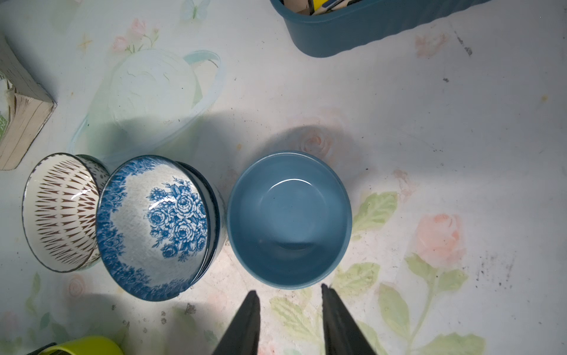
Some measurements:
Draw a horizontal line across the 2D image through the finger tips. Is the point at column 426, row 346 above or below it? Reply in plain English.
The point at column 426, row 346 appears below the finger tips in the 2D image.
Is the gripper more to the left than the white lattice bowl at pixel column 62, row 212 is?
no
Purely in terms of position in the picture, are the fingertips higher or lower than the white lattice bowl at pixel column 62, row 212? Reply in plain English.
The fingertips are lower in the picture.
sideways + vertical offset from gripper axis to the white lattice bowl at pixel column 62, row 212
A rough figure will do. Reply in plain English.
To line the gripper up with the white lattice bowl at pixel column 62, row 212 in its own frame, it should move 0.26m to the left and 0.05m down.
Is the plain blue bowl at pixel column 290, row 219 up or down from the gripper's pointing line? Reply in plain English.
For pointing at the plain blue bowl at pixel column 290, row 219, the required vertical shift in the tool frame is down.
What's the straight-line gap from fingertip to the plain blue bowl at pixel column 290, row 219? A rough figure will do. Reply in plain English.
The plain blue bowl at pixel column 290, row 219 is located 0.12m from the end effector's fingertips.
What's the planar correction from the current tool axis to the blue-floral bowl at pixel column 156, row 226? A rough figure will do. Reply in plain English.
In the end effector's frame, pointing the fingers straight at the blue-floral bowl at pixel column 156, row 226 calls for a shift of 0.14m to the left and 0.05m down.
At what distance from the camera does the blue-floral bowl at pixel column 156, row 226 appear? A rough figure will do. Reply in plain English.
From the look of it, the blue-floral bowl at pixel column 156, row 226 is 0.21m from the camera.
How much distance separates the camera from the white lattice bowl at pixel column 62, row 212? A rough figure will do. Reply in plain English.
The depth of the white lattice bowl at pixel column 62, row 212 is 0.23m.
